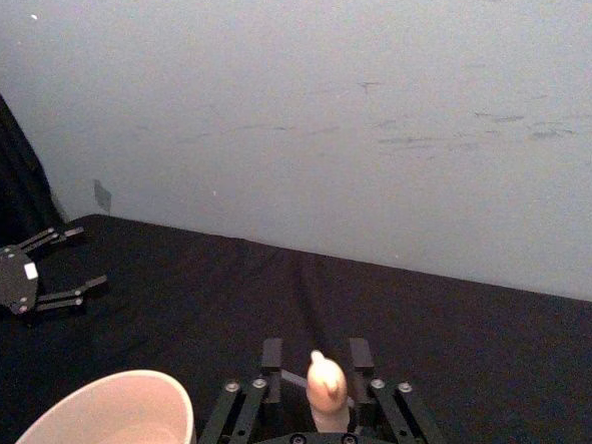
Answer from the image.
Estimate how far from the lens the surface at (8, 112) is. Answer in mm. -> 831 mm.
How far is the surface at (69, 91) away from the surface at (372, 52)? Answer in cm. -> 56.1 cm.
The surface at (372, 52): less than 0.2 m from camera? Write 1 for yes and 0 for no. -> 0
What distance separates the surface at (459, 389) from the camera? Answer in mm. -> 320 mm.
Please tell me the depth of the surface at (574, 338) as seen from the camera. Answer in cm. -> 33.9 cm.
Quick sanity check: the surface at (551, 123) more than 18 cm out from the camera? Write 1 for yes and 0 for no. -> 1
